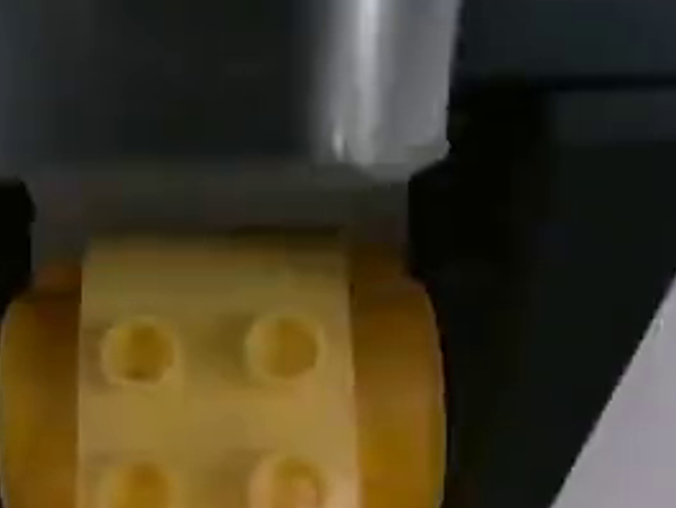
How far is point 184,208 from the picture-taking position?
16.3cm

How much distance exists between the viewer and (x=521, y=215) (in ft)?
0.328

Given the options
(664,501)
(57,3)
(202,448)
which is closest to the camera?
(57,3)

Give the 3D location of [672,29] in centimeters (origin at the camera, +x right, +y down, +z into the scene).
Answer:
(2.9, -1.9, 9.6)

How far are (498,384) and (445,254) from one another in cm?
2.8

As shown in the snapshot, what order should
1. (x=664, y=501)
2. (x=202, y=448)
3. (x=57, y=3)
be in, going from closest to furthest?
(x=57, y=3) < (x=202, y=448) < (x=664, y=501)

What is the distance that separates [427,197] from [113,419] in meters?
0.058

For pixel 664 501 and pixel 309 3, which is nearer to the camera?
pixel 309 3

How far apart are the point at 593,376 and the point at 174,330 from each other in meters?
0.044

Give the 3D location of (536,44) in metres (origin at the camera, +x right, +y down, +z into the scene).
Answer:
(0.017, -0.018, 0.094)

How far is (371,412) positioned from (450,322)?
1.6 centimetres

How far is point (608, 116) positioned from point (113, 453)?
5.8 cm

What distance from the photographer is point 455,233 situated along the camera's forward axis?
125mm

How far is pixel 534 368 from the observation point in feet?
0.344

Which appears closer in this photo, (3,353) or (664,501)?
(3,353)

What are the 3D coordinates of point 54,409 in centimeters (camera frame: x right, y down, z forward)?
(-3.2, 1.7, 10.9)

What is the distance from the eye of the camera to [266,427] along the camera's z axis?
107 mm

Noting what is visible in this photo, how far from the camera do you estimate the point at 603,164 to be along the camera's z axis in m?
0.096

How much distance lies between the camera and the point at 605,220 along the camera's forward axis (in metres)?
0.099

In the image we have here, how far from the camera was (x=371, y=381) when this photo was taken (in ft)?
0.371

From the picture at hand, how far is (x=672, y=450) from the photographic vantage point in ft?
0.515

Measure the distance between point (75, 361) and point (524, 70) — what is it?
2.22 inches

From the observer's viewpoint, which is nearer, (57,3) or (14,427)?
(57,3)
